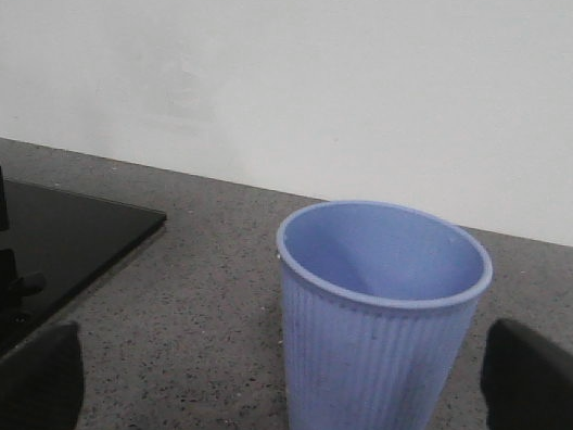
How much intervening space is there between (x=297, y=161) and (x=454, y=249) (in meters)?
0.30

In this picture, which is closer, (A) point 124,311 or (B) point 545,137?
(A) point 124,311

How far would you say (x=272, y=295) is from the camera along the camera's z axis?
0.36 meters

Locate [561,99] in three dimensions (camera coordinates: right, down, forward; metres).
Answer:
(0.215, -0.090, 0.418)

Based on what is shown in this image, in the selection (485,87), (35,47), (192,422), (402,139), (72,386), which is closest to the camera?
(72,386)

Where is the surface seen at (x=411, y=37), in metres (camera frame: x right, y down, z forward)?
(0.102, -0.144, 0.433)

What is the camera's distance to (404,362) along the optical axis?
0.18 metres

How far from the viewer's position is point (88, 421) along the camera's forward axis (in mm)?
255

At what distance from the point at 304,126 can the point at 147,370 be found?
0.909ft

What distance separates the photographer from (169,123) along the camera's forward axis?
52.8 centimetres

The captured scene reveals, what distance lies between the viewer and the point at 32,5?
520 mm

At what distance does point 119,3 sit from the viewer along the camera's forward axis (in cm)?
49.4

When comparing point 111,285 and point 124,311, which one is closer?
point 124,311

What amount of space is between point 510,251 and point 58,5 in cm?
46.7

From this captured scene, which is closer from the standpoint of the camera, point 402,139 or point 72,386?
point 72,386

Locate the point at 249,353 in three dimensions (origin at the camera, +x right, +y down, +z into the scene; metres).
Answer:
(-0.021, 0.079, 0.305)

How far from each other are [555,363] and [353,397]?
11.2cm

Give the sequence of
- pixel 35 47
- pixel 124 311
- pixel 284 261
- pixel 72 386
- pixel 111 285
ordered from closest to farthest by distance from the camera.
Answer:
pixel 72 386, pixel 284 261, pixel 124 311, pixel 111 285, pixel 35 47

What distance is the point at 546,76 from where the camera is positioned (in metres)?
0.41

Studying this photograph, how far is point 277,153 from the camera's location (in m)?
0.51

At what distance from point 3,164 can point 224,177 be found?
0.707ft

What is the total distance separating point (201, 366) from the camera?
0.963 feet

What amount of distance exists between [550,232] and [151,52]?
0.40 meters
